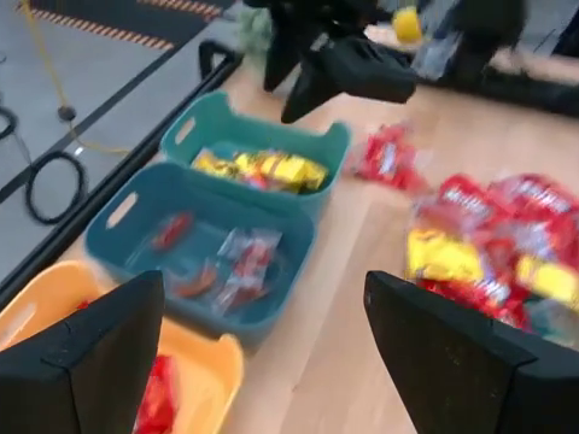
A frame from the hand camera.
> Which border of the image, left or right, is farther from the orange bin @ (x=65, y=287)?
right
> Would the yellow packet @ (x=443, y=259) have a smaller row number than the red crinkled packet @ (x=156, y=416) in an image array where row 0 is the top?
yes
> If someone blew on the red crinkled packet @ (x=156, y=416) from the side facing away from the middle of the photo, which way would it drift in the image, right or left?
right
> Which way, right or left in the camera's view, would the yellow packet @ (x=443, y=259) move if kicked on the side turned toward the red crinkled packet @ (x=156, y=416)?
right
